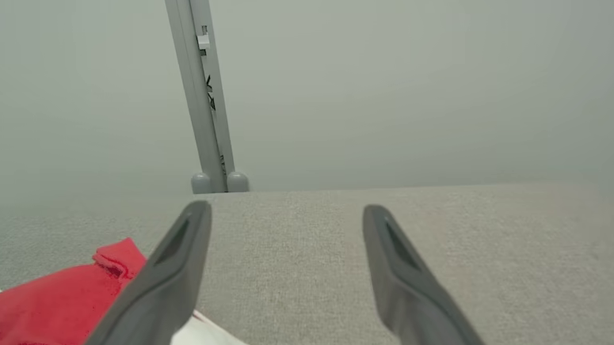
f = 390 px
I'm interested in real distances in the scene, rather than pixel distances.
The direct distance between the spot at pixel column 6, row 126 and the spot at pixel column 591, row 3 works out to 39.0 inches.
Along the camera's viewing axis, the spot at pixel column 499, row 211 is 14.4 inches out.
Along the camera's viewing axis, the spot at pixel column 383, row 229 is 3.8 inches out.
Going straight from the spot at pixel column 16, row 151 to the spot at pixel column 383, row 229 covers 34.2 inches.
Measured from the camera, the closer of the spot at pixel column 591, row 3 and the spot at pixel column 6, row 126 is the spot at pixel column 591, row 3.
